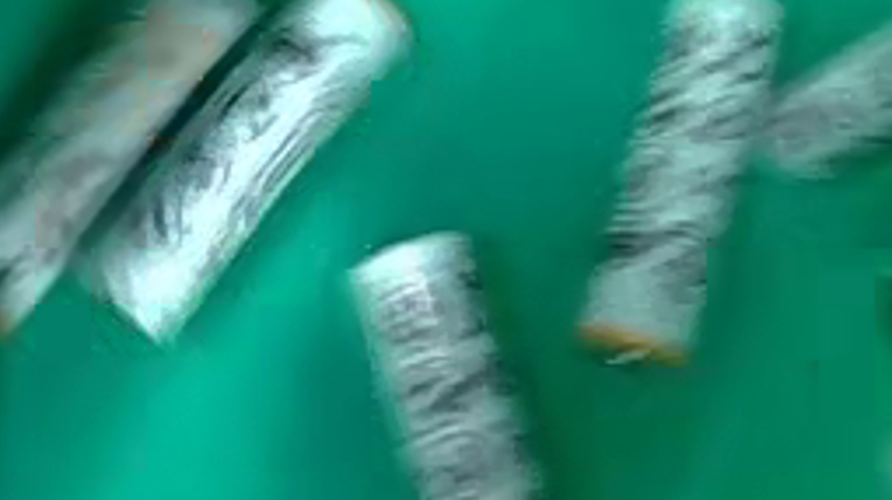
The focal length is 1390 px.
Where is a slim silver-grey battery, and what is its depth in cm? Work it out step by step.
Position in the image: (425, 323)
Edge pixels: (409, 466), (523, 431)
Size in the image = √((523 - 409)² + (466 - 431)²) = 119 px
True size ≈ 1.4 cm
Depth = focal length × true size / size in the image = 1390 × 1.4 / 119 = 16.4 cm
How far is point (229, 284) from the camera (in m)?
0.18
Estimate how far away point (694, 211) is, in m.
0.17
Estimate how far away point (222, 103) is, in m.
0.17
